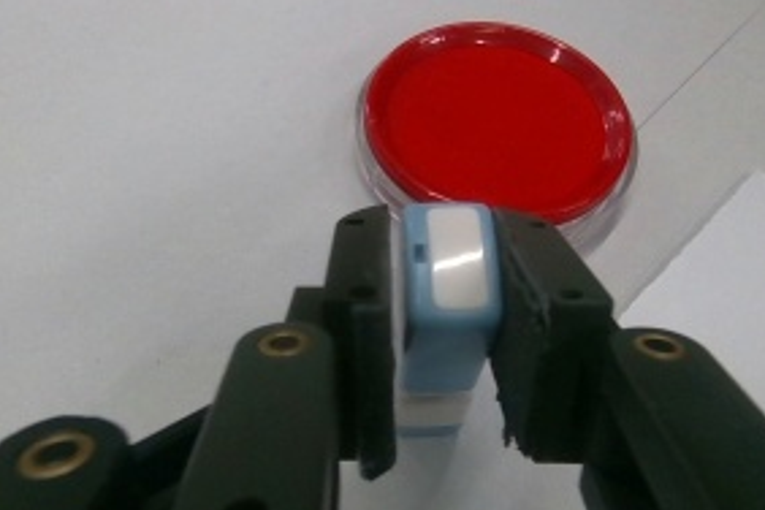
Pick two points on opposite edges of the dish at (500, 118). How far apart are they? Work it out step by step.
Actual span ≈ 7.4 cm
Edge pixels: (368, 95), (630, 141)
Apparent span = √((630 - 368)² + (141 - 95)²) = 266 px
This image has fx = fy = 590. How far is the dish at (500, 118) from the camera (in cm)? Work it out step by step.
Depth = focal length × actual span / apparent span = 590 × 7.4 / 266 = 16.4 cm
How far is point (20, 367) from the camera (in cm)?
13.7
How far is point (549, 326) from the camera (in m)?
0.080
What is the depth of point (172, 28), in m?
0.191
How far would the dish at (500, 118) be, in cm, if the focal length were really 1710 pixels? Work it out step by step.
Depth = focal length × actual span / apparent span = 1710 × 7.4 / 266 = 47.6 cm
